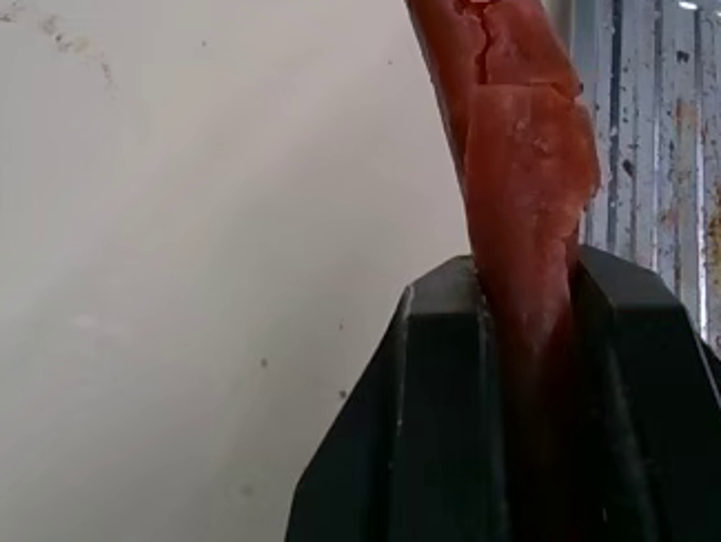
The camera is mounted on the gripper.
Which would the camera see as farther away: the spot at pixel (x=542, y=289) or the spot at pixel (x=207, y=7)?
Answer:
spot at pixel (x=207, y=7)
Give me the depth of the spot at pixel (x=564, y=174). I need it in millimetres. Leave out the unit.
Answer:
83
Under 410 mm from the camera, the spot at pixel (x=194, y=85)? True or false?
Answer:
true
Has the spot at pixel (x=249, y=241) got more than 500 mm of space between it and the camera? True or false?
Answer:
false
